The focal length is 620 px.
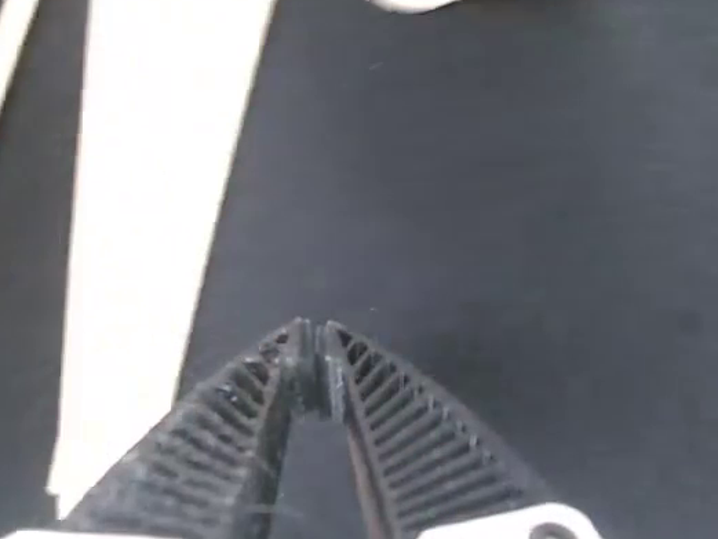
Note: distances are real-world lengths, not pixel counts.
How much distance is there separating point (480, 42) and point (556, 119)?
1.28 inches

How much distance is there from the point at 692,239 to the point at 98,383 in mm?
176

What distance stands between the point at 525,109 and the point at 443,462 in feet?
0.416

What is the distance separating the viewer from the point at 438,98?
0.184 metres

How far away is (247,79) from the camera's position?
17.5cm

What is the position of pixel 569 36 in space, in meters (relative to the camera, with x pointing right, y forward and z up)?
(0.065, 0.191, 0.071)

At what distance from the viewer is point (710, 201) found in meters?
0.194

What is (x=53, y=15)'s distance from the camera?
0.168 metres

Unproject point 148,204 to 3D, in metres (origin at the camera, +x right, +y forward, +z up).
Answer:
(-0.057, 0.169, 0.017)

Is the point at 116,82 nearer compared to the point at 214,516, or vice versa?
the point at 214,516

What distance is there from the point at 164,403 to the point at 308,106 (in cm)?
9.0

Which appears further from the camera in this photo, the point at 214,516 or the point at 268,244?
the point at 268,244

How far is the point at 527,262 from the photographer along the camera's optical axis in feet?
0.603

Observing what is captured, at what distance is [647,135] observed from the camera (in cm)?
19.2

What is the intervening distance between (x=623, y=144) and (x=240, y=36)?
11.8 centimetres

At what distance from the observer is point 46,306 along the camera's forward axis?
165 millimetres

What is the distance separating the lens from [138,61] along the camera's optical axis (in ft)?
0.559

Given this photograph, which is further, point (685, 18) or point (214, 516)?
point (685, 18)

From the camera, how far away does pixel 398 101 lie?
0.596 ft

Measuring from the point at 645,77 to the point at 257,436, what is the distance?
0.166m

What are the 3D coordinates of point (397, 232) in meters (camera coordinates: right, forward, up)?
(0.011, 0.179, 0.011)
